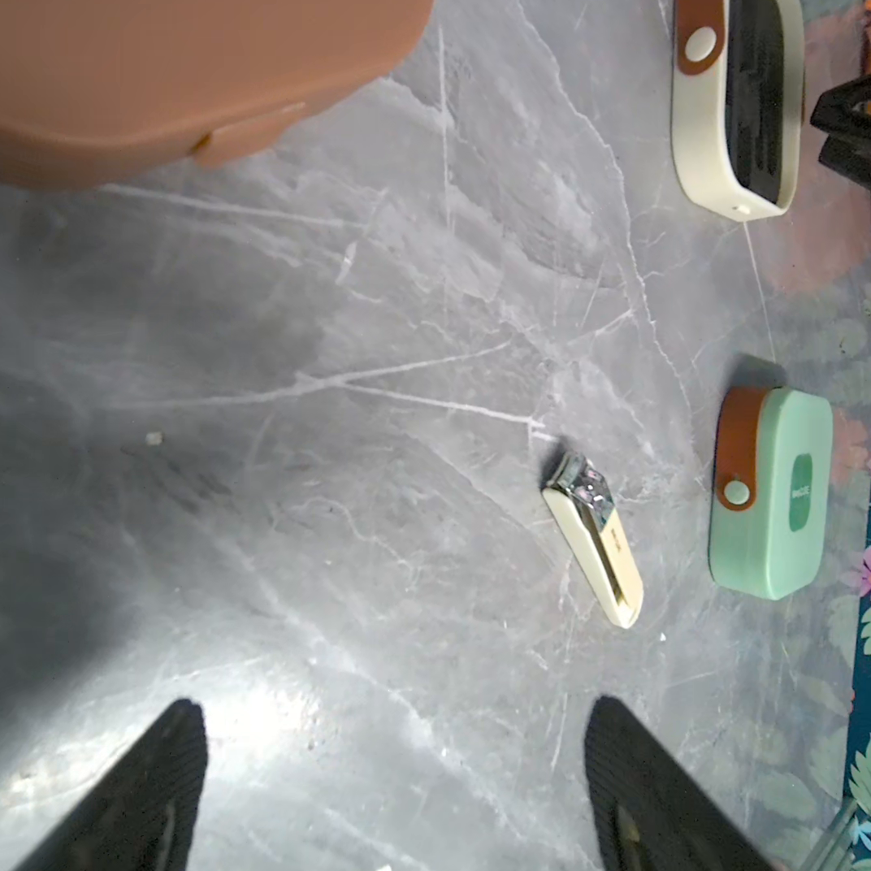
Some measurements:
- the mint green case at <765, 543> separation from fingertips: 26 centimeters
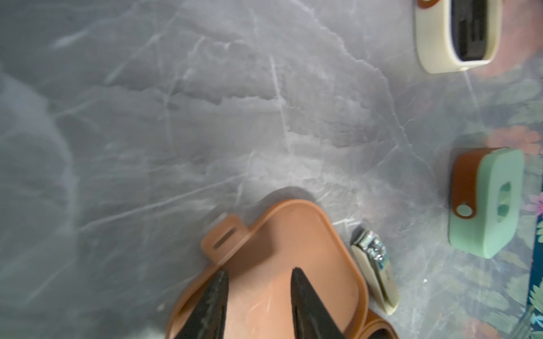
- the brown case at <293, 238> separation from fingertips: 3 centimeters
